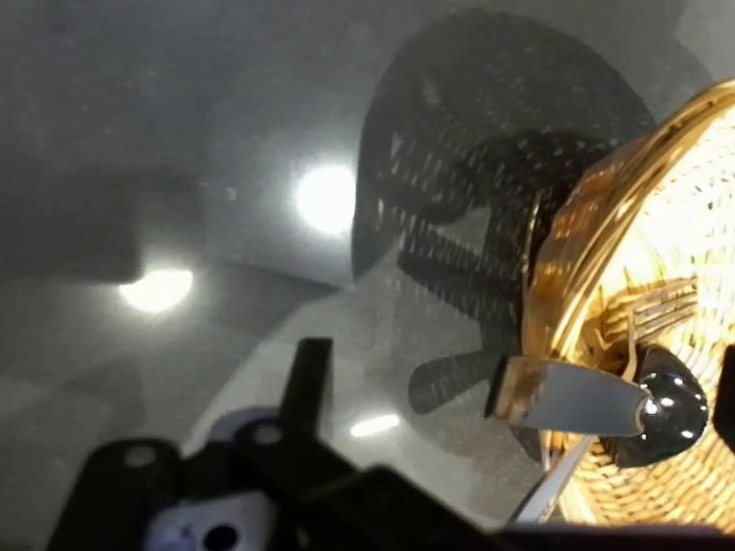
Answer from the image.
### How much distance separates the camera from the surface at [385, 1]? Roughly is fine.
Maybe 22 centimeters.

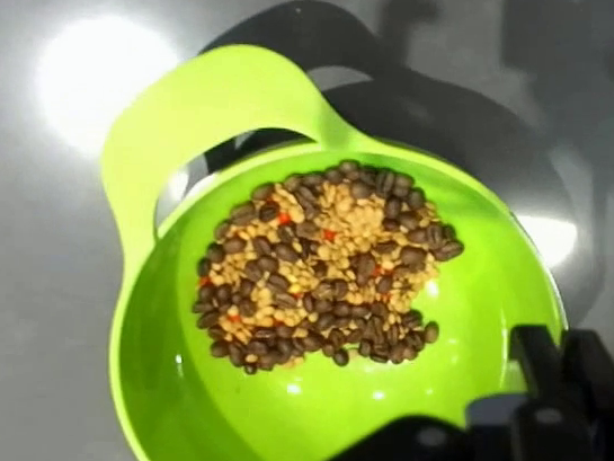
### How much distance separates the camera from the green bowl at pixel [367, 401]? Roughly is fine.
Maybe 43 centimeters.

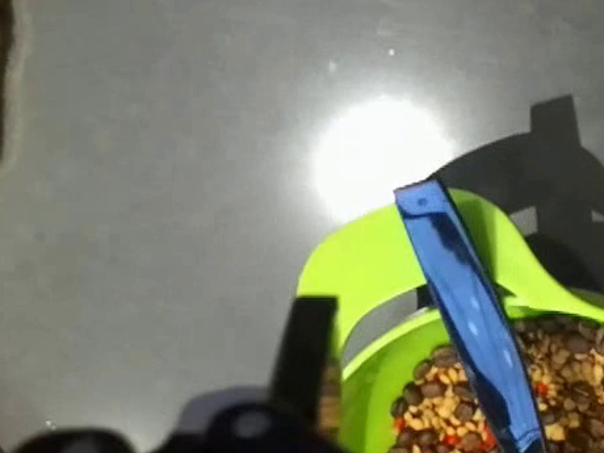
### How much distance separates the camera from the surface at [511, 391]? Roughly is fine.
Maybe 33 centimeters.

